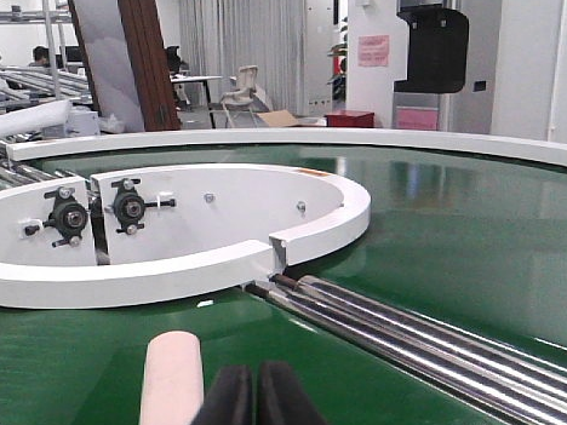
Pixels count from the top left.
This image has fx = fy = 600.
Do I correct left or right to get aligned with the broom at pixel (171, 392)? Left
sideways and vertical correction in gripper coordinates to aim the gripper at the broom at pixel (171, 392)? Left: 4.5 cm and down: 13.6 cm
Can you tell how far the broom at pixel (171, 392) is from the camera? Approximately 36.2 cm
